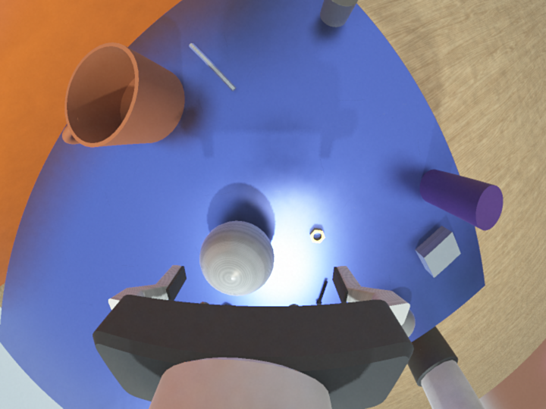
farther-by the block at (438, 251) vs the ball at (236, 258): 38 mm
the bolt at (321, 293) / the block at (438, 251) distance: 139 mm
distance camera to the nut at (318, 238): 229 mm
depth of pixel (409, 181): 214 mm
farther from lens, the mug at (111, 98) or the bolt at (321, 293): the bolt
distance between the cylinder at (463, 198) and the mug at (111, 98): 330 mm
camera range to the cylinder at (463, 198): 145 mm
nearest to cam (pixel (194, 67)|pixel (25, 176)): pixel (194, 67)
